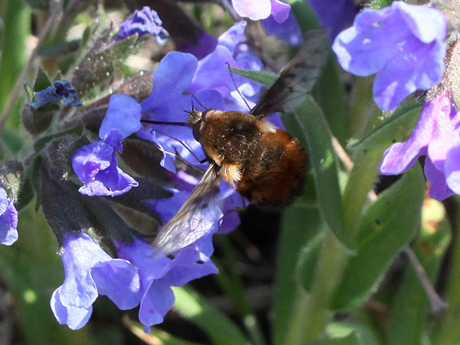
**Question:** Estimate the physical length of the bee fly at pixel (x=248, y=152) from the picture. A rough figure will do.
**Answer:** 25mm

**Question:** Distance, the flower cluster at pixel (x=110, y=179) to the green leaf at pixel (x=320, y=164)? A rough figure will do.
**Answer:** 23mm

